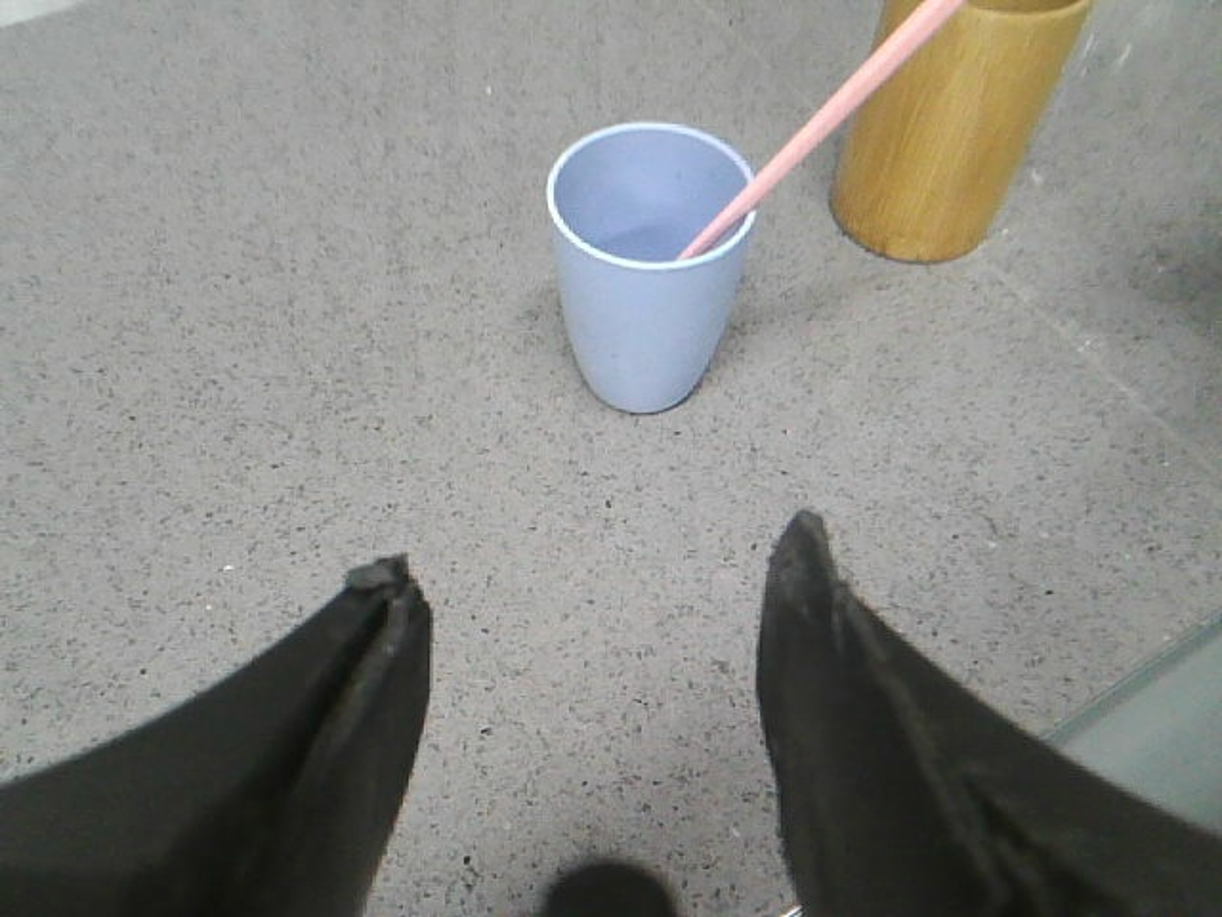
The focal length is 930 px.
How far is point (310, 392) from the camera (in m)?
0.422
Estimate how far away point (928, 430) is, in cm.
41.3
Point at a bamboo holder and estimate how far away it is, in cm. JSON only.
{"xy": [936, 148], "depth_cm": 41.9}
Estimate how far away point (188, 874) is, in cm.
6.2
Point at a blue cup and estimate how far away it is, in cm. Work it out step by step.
Position in the image: (634, 190)
Edge pixels: (646, 122), (659, 408)
Size in the image = sqrt((659 - 646)^2 + (408 - 122)^2) = 286 px
Actual size ≈ 11.8 cm
Distance from the camera = focal length * actual size / size in the image = 930 * 11.8 / 286 = 38.4 cm
